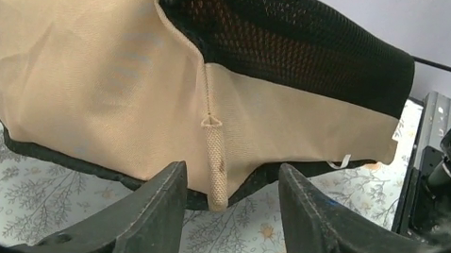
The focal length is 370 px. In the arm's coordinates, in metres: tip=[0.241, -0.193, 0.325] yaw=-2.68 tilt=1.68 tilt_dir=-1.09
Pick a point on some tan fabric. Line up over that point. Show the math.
Tan fabric: at (78, 61)
Spot straight below the gripper: (226, 189)
Error right in the picture: about -0.086 m
Error up in the picture: about 0.082 m
Picture right, in the arm's axes = (cos(yaw), sin(yaw)) = (cos(-2.68), sin(-2.68)) = (-0.895, -0.445)
Picture up, in the arm's axes = (-sin(yaw), cos(yaw)) = (0.445, -0.895)
Move = error right * picture right + error up * picture up = -0.086 * (-0.895, -0.445) + 0.082 * (0.445, -0.895) = (0.113, -0.035) m
Goal = tip + move = (0.241, -0.193) + (0.113, -0.035) = (0.354, -0.228) m
Distance to move = sqrt(0.113^2 + (-0.035)^2) = 0.118 m
Lined up already (within 0.02 m)? 0.118 >= 0.02, so no
